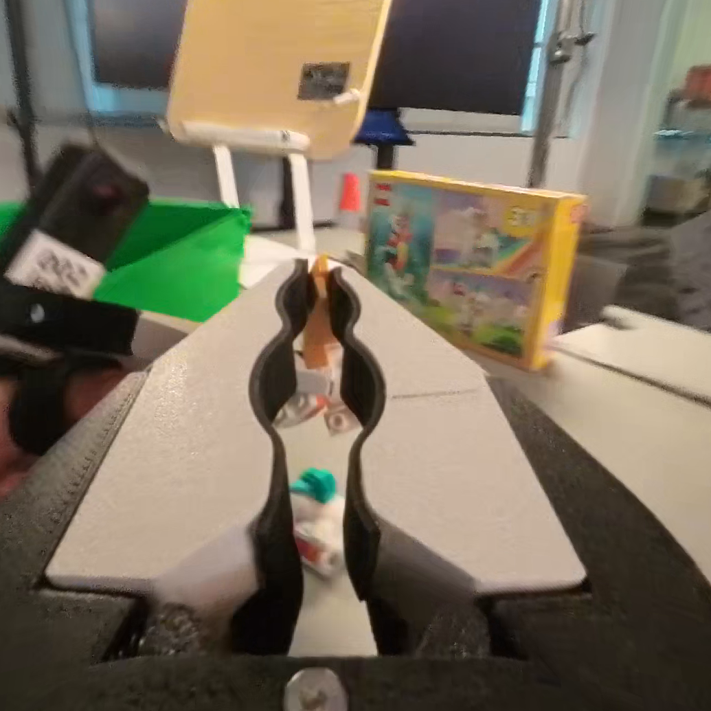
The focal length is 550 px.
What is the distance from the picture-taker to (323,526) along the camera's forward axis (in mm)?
252

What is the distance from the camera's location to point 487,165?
442.1 cm

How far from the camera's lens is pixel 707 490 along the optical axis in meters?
0.34

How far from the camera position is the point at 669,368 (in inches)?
19.48

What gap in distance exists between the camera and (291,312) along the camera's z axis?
0.388ft

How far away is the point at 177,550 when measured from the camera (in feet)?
0.22

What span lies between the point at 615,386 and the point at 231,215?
1.216 ft

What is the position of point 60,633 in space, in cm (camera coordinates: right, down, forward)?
(-3.2, 3.0, 6.0)

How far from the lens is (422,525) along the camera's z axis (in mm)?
73

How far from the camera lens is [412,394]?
9.3 centimetres

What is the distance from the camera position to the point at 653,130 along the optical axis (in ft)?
16.23

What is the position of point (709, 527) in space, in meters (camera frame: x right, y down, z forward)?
(0.182, 0.087, 0.306)

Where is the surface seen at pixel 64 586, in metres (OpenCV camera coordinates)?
(-0.034, 0.026, 0.064)

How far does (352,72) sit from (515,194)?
0.834 feet
